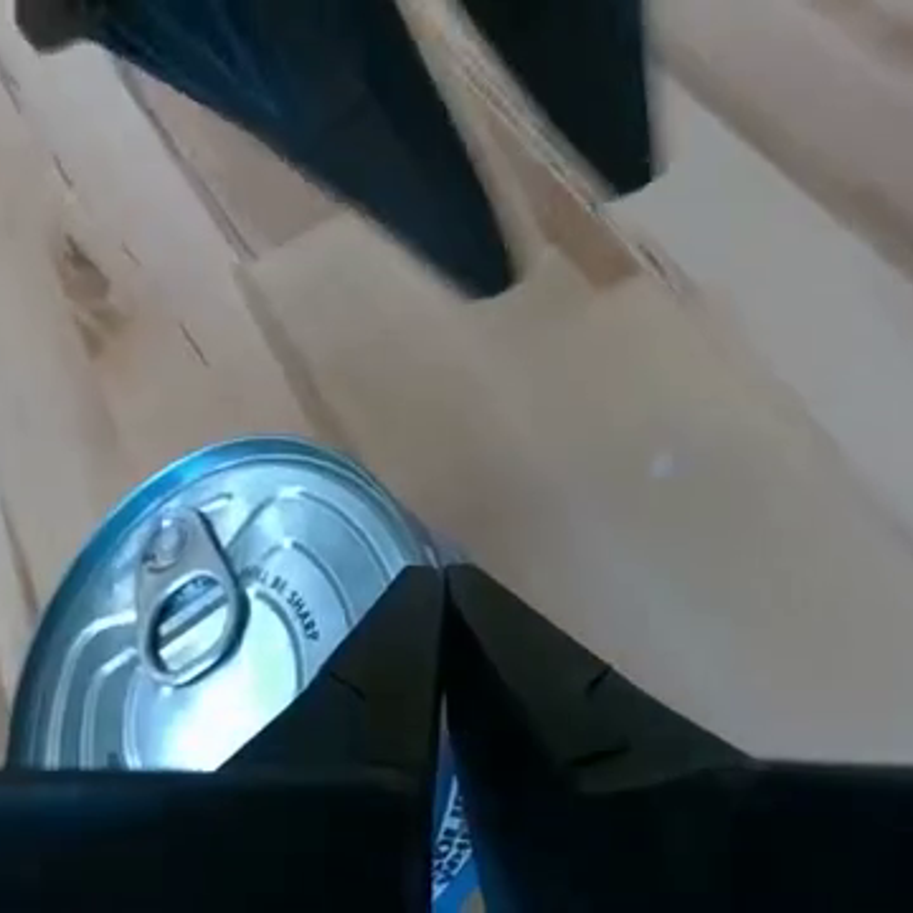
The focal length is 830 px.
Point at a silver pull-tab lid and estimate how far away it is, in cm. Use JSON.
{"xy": [188, 587], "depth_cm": 14.0}
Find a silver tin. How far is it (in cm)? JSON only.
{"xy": [239, 561], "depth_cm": 14.0}
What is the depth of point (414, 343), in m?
0.200
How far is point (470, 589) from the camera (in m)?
0.096
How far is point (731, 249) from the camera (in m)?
0.193
